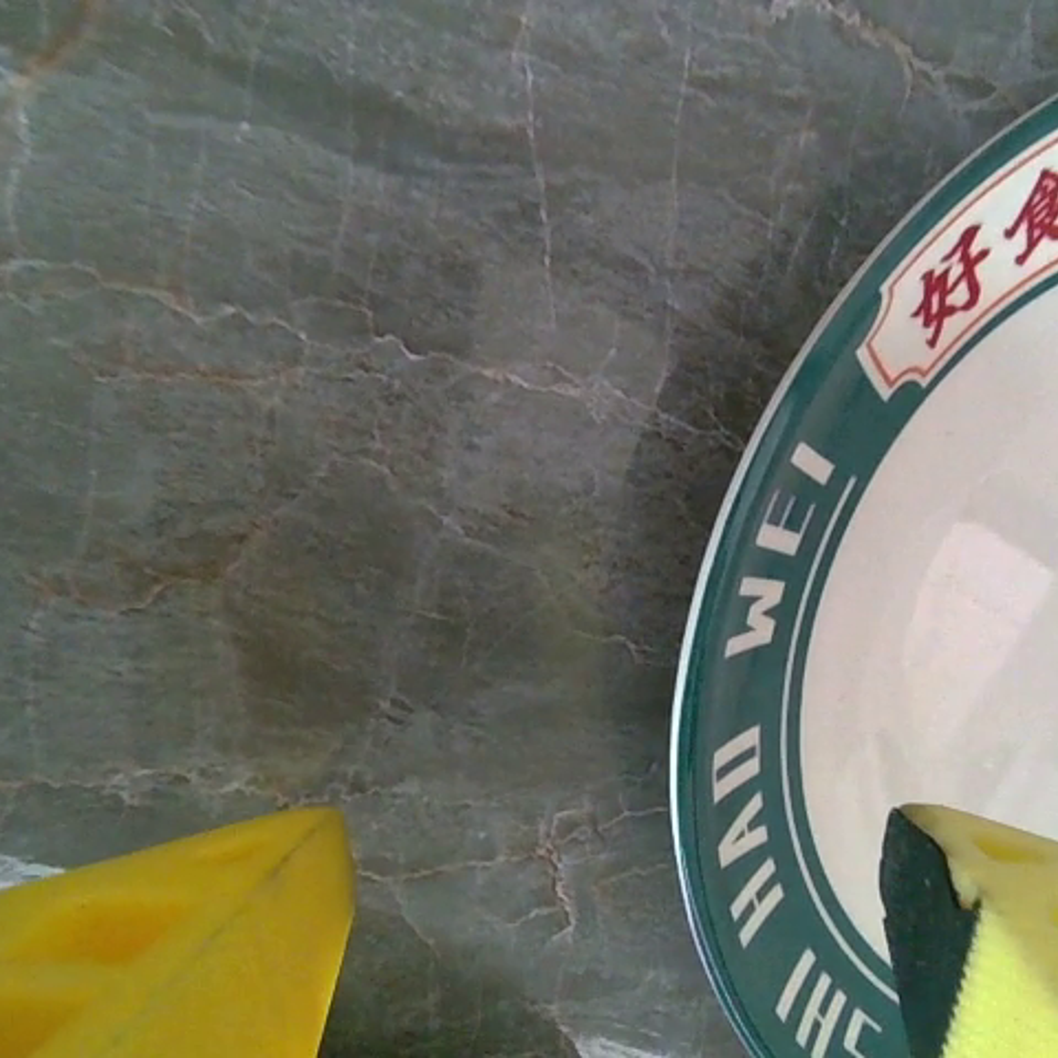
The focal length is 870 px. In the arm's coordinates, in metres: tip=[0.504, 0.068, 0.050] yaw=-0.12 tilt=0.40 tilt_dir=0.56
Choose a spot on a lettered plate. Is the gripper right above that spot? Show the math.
Lettered plate: pixel (1008, 583)
Spot straight below the gripper: (545, 740)
Error right in the picture: about 0.070 m
Error up in the picture: about 0.018 m
Picture right, in the arm's axes = (cos(yaw), sin(yaw)) = (cos(-0.12), sin(-0.12)) = (0.993, -0.120)
Picture up, in the arm's axes = (-sin(yaw), cos(yaw)) = (0.120, 0.993)
Move = error right * picture right + error up * picture up = 0.070 * (0.993, -0.120) + 0.018 * (0.120, 0.993) = (0.072, 0.009) m
New position = tip + move = (0.504, 0.068) + (0.072, 0.009) = (0.576, 0.077) m
Distance to move = sqrt(0.072^2 + 0.009^2) = 0.073 m
Lined up (within 0.02 m)? 0.073 >= 0.02, so no
